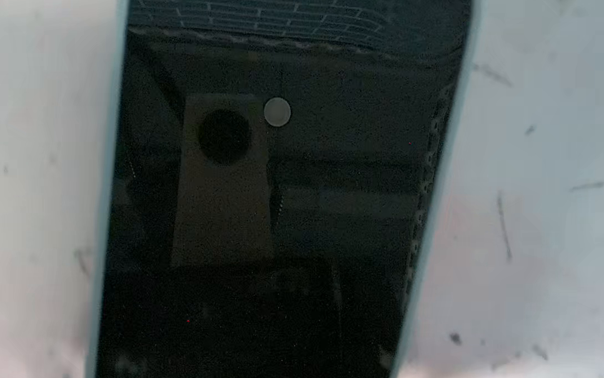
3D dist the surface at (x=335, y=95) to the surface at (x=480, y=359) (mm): 81
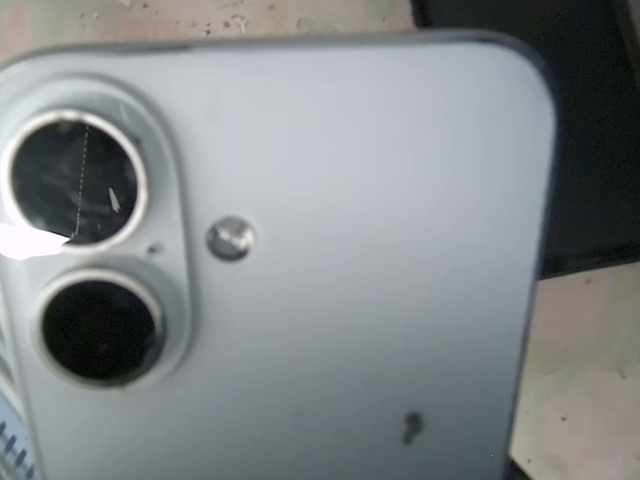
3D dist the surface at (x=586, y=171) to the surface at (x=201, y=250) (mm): 195
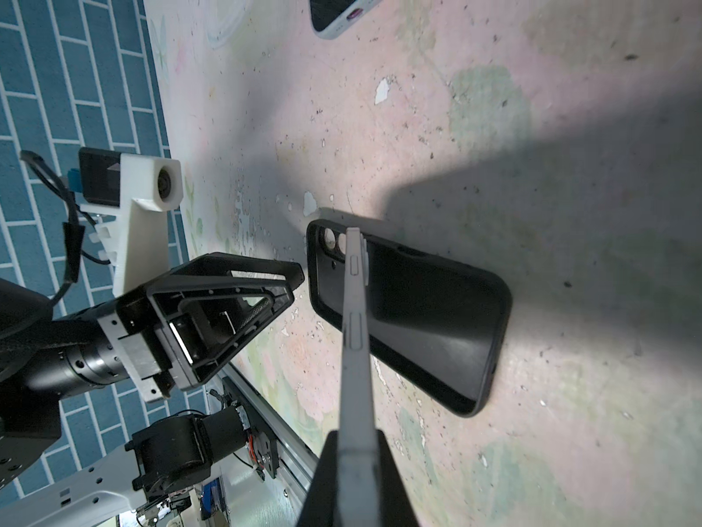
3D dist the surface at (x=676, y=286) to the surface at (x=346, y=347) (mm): 105
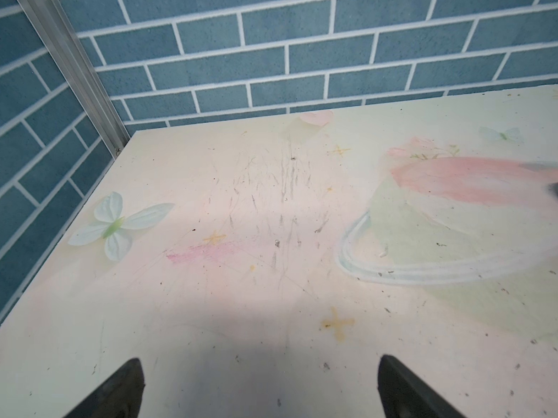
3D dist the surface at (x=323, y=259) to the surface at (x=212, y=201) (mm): 146
